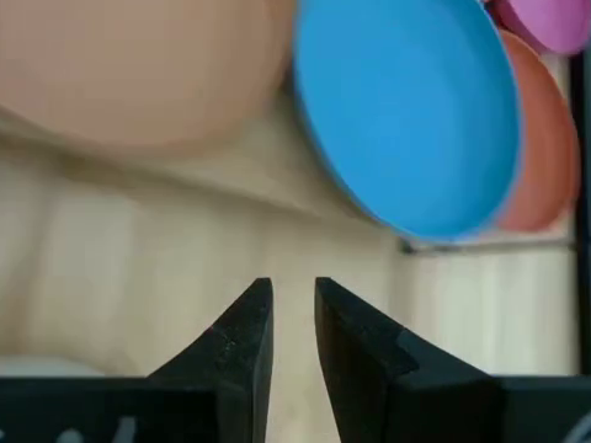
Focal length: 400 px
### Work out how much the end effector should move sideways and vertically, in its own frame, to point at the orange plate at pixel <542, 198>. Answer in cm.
27.8 centimeters right, 6.3 centimeters down

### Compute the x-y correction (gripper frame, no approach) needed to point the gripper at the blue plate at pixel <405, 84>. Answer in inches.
3.6 inches right, 1.9 inches up

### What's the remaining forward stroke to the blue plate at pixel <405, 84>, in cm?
19.9 centimeters

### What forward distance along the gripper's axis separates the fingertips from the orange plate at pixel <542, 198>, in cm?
29.2 centimeters

